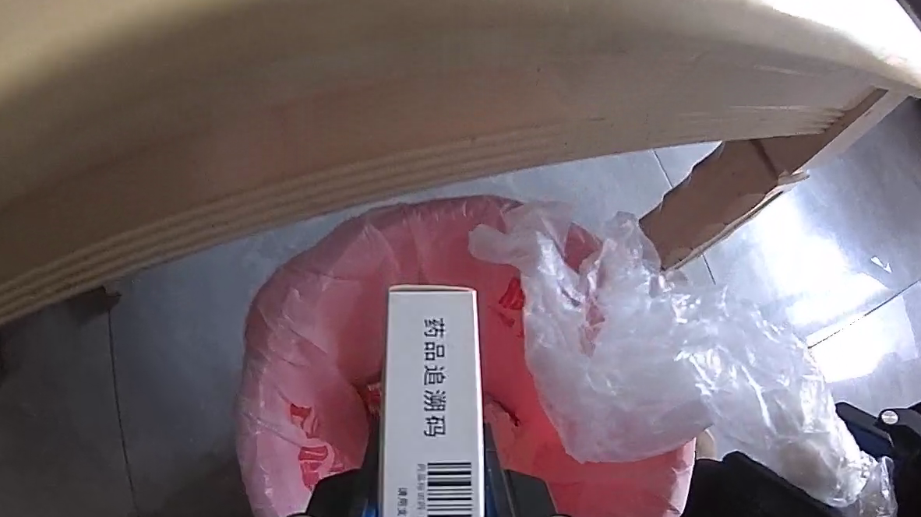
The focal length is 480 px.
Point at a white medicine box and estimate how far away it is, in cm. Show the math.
Position in the image: (432, 416)
Opposite edges: (376, 490), (485, 490)
Apparent span = 485 - 376 = 109 px
Real span ≈ 2.0 cm
Depth = focal length × real span / apparent span = 480 × 2.0 / 109 = 8.8 cm
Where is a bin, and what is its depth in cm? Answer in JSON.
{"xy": [297, 369], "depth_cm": 26.6}
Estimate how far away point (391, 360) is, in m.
0.10
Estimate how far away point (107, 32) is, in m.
0.06
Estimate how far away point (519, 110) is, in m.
0.14
